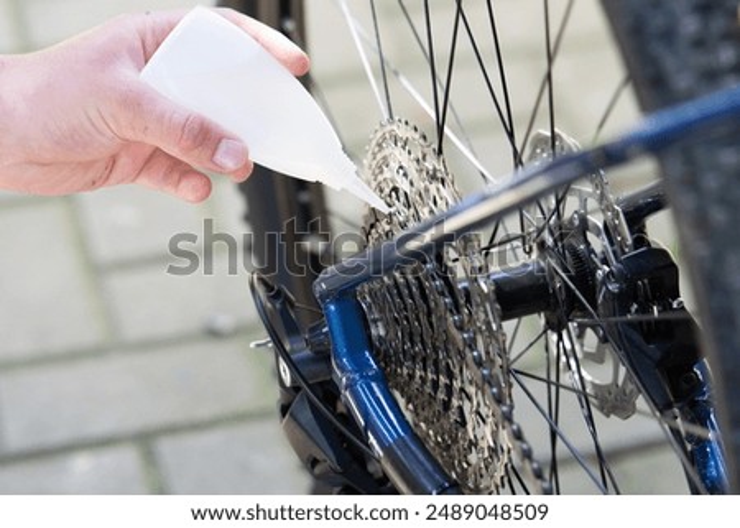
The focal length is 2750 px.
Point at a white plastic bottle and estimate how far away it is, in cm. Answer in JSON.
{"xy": [254, 102], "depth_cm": 124.3}
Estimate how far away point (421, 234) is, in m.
1.136
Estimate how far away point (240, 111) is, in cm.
124.5
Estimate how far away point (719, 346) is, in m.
0.976
